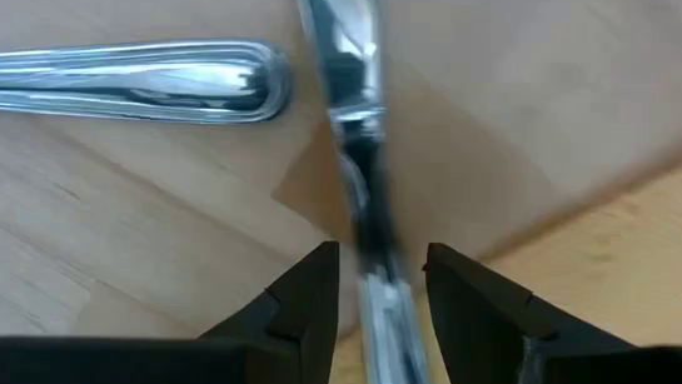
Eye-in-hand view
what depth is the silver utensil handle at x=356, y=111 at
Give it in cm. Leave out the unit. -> 10.4
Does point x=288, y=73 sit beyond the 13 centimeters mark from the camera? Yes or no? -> no
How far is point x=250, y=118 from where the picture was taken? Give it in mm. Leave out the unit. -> 103
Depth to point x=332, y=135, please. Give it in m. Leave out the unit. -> 0.107
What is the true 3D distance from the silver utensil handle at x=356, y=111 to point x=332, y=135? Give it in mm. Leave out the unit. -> 9
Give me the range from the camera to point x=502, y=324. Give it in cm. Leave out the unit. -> 6.5
